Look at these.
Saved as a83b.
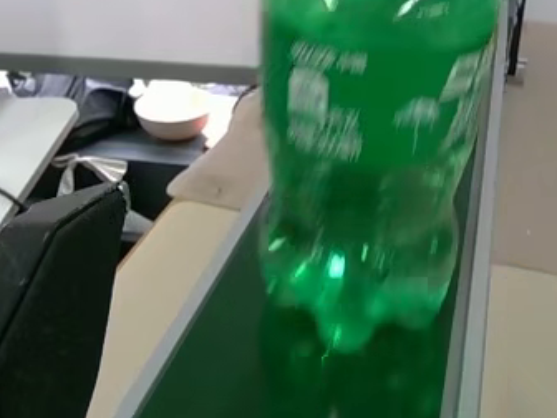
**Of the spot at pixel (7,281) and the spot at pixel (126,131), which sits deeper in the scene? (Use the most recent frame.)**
spot at pixel (126,131)

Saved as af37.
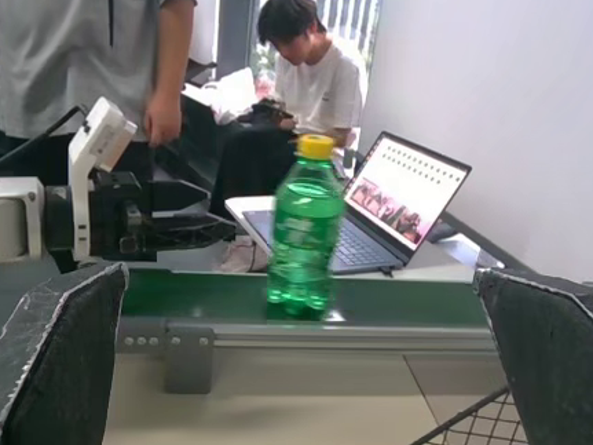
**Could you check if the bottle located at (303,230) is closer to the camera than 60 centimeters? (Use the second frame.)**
Yes.

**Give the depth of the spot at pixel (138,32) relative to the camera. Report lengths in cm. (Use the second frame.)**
107.2

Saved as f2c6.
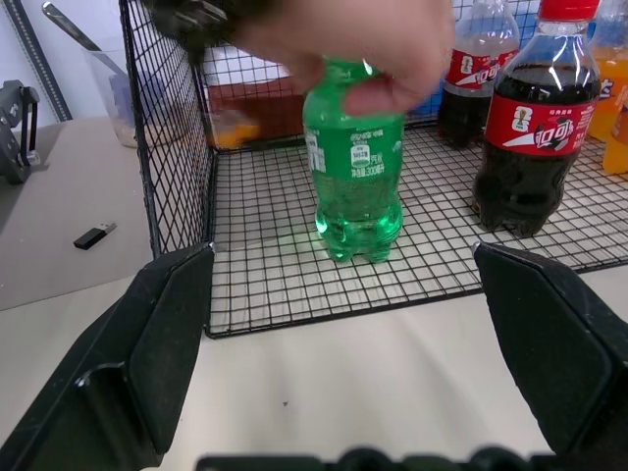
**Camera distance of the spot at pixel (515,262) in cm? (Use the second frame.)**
105.6

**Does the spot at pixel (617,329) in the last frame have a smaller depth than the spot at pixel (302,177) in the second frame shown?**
Yes.

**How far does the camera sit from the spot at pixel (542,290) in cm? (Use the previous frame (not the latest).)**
8.6

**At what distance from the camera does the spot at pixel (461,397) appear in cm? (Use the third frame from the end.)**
17.6

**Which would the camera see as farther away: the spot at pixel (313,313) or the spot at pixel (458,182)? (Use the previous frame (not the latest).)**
spot at pixel (458,182)

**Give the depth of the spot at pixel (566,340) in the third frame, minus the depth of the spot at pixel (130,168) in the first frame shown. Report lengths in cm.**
-81.4

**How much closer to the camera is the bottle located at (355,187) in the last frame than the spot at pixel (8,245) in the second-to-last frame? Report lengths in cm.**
14.1

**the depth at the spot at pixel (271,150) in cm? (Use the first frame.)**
19.6

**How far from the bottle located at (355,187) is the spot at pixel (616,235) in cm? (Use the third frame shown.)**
20.3

